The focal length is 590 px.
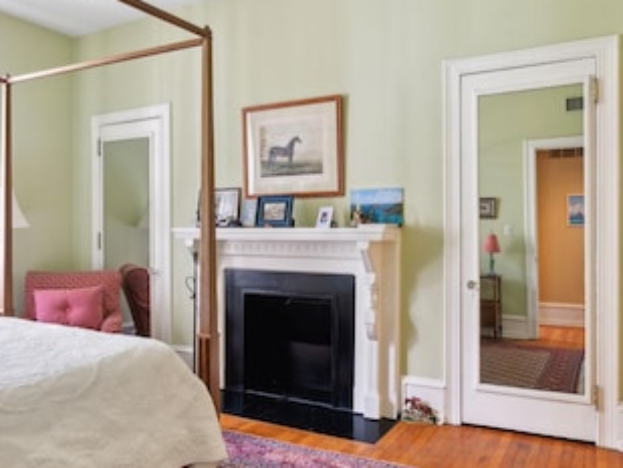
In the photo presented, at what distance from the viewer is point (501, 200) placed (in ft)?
11.6

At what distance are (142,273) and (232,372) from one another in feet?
3.71

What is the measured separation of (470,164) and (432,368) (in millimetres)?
1234

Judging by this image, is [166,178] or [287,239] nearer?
[287,239]

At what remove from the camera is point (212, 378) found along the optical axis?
2.55 meters

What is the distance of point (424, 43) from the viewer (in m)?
3.73

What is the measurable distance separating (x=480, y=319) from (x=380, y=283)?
608 mm

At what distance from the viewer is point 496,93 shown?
3555 mm

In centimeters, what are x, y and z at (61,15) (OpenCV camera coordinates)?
(-200, -174, 453)

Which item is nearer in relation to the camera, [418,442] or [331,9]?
[418,442]

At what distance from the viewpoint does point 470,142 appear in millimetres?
3606

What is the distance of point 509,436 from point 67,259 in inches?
145

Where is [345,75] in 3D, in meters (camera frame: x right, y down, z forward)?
(0.20, -1.03, 3.94)

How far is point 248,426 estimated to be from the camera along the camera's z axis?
348 cm

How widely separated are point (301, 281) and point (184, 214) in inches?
46.1

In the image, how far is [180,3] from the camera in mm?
4455

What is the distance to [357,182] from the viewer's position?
12.8 feet

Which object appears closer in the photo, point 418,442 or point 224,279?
point 418,442

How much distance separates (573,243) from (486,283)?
0.50 metres

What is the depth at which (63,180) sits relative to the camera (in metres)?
4.93

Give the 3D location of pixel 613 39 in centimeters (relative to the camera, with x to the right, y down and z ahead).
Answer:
(153, -100, 327)
